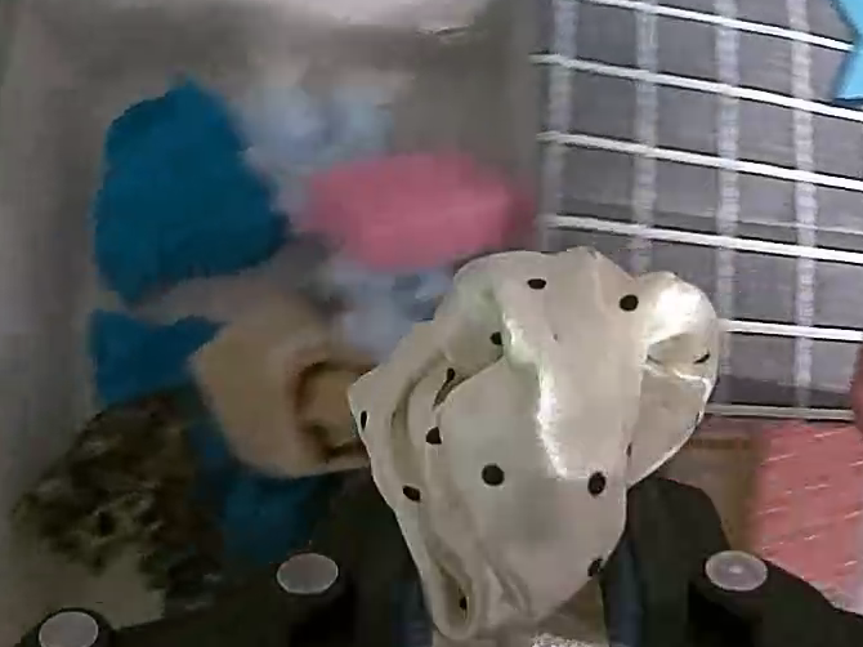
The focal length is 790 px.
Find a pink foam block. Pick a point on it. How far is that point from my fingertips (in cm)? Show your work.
Where the fingertips would meet: at (515, 429), depth ≈ 13.1 cm
Pink foam block: at (410, 208), depth ≈ 24.9 cm
Ahead = object depth - fingertip depth = 24.9 - 13.1 = 11.8 cm
Right of the fingertips ≈ -3.4 cm
Down from the fingertips ≈ -3.9 cm
Distance = √(ahead² + right² + down²) = √(11.8² + (-3.4)² + (-3.9)²) = 12.9 cm
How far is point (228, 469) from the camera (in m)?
0.28
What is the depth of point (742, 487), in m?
0.20
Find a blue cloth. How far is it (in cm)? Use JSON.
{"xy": [182, 208], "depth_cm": 28.8}
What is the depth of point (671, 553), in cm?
8.4
